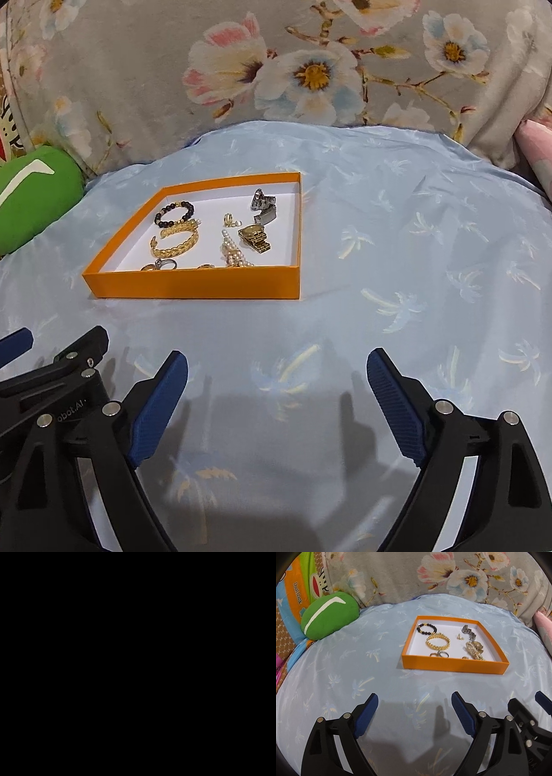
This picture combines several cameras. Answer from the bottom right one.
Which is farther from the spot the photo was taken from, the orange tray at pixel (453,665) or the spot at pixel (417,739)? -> orange tray at pixel (453,665)
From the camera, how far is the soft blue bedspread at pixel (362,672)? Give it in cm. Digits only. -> 19.2
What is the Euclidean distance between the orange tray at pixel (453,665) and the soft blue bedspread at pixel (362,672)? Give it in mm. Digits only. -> 171
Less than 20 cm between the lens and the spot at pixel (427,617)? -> No.
